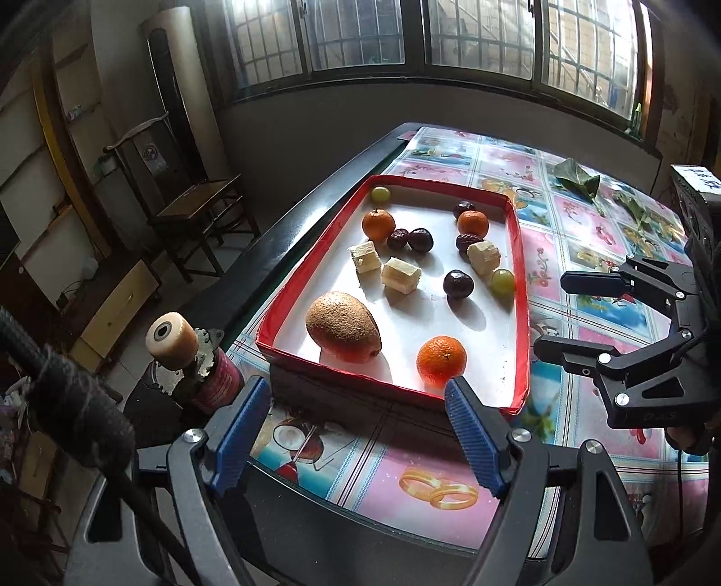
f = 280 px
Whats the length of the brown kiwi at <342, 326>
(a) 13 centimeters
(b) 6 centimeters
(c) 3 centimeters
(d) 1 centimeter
(b) 6 centimeters
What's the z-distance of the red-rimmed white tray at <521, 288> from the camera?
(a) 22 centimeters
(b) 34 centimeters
(a) 22 centimeters
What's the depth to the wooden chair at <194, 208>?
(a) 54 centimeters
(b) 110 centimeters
(b) 110 centimeters
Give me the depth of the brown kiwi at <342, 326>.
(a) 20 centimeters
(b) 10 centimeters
(a) 20 centimeters
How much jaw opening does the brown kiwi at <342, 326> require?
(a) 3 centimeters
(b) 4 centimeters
(b) 4 centimeters
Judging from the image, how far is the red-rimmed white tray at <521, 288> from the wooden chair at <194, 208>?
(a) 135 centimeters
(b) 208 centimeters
(a) 135 centimeters
